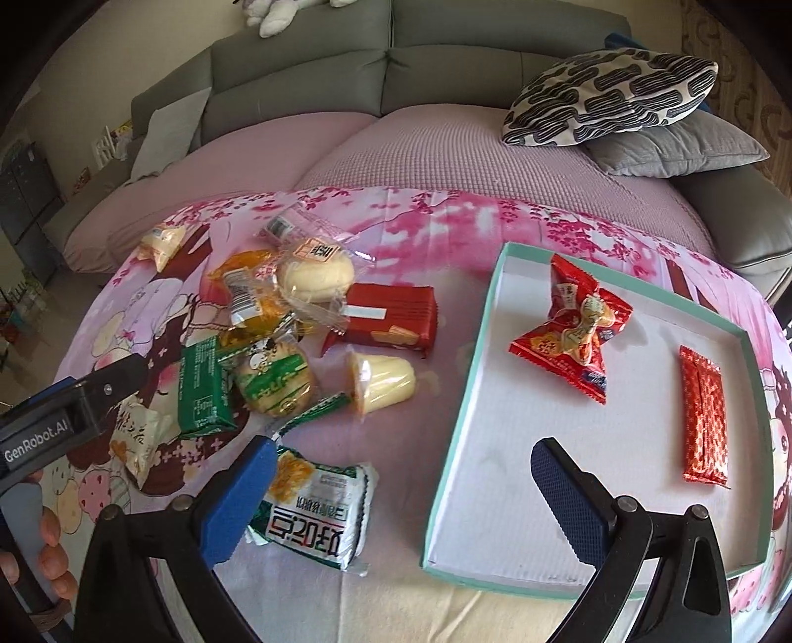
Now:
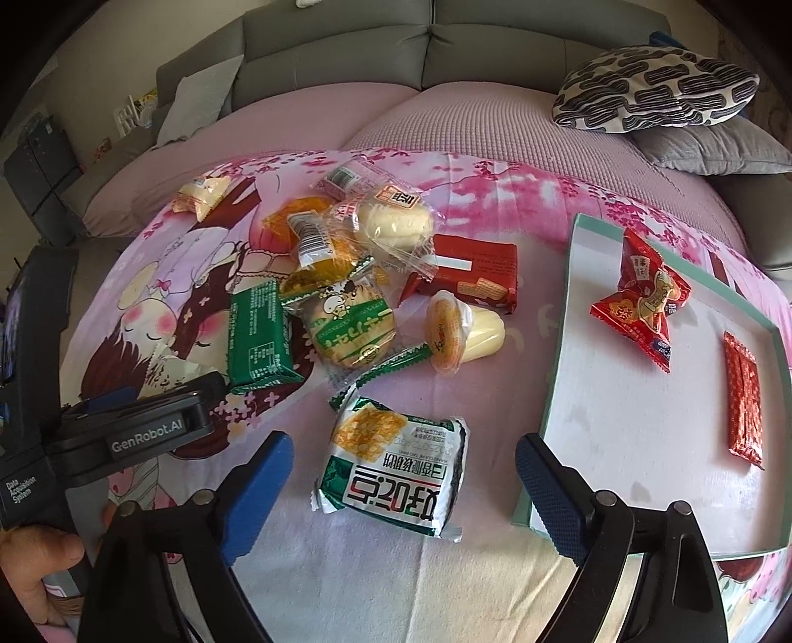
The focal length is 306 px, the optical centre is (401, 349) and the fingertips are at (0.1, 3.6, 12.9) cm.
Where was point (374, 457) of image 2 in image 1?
[288, 499]
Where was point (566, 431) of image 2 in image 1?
[480, 473]
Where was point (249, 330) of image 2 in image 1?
[193, 383]
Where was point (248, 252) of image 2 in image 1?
[199, 305]
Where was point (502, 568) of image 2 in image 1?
[419, 600]
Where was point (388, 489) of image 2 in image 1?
[301, 528]
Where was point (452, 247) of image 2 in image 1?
[368, 296]
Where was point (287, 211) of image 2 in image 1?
[225, 268]
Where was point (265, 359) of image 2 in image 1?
[205, 411]
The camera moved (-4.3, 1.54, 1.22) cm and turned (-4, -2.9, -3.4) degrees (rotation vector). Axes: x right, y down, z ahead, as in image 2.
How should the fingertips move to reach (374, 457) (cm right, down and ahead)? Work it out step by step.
Match in image 1: (288, 499)
Lens distortion: too large to triangulate
Estimated depth ≈ 13.3 cm
Right of the camera ≈ -1.3 cm
Down from the camera ≈ 4.9 cm
From the fingertips = (right, down, depth) - fingertips = (-1.3, 4.9, 13.3) - (0.1, 3.6, 12.9) = (-1.4, 1.3, 0.4) cm
Between the fingers? maybe
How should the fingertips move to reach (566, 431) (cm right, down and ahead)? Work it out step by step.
Match in image 1: (480, 473)
Lens distortion: too large to triangulate
Estimated depth ≈ 14.8 cm
Right of the camera ≈ 9.2 cm
Down from the camera ≈ 4.5 cm
From the fingertips = (right, down, depth) - fingertips = (9.2, 4.5, 14.8) - (0.1, 3.6, 12.9) = (9.1, 0.9, 1.9) cm
Between the fingers? no
